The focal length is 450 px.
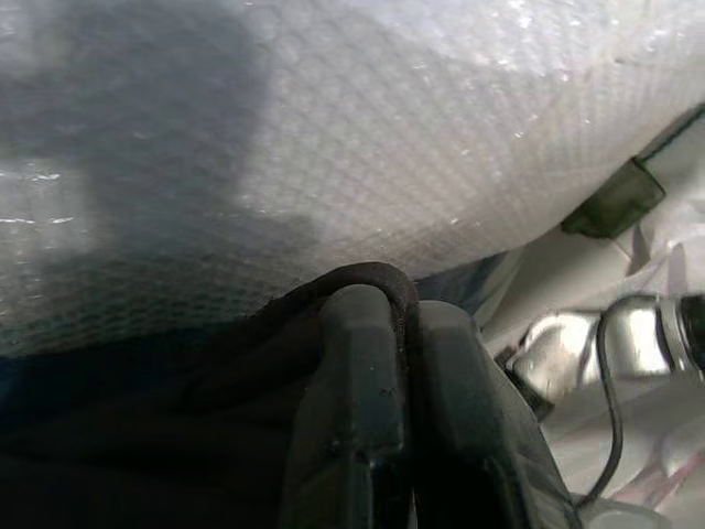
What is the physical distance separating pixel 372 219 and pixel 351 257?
1.15 inches

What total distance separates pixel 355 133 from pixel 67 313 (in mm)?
135

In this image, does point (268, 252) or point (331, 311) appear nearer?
point (331, 311)

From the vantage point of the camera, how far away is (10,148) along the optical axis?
114mm

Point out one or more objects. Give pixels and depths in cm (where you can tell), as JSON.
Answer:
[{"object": "bubble wrap", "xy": [387, 143], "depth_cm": 17.5}, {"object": "black cloth", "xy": [221, 419]}]

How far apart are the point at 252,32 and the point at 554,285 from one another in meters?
0.57

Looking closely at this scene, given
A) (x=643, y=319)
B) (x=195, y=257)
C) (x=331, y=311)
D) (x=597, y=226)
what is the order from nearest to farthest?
(x=331, y=311), (x=195, y=257), (x=643, y=319), (x=597, y=226)

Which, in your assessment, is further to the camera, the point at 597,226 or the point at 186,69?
the point at 597,226

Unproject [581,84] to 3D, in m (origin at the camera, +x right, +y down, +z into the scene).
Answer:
(0.101, -0.080, 0.200)

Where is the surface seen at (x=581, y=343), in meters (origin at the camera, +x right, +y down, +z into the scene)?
(0.186, 0.066, 0.370)

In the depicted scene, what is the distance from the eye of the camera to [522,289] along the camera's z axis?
24.45 inches

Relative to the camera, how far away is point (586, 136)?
25.0 cm

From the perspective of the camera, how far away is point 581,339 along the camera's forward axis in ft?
1.22

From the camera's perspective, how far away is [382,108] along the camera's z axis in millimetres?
158

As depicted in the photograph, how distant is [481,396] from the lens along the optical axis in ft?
0.20

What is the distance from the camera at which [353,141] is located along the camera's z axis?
0.17m

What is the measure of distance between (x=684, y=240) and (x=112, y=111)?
0.58 m

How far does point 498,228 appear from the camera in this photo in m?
0.31
